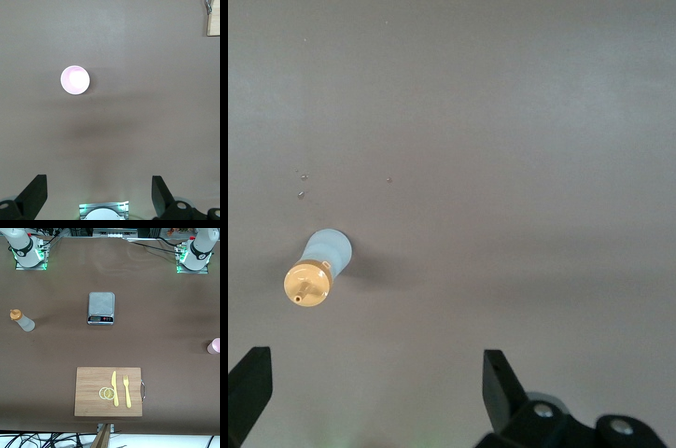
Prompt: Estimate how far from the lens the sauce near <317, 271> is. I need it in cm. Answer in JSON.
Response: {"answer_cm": 41.6}

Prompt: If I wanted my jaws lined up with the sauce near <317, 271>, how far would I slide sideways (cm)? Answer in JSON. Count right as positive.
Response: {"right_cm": -8.7}

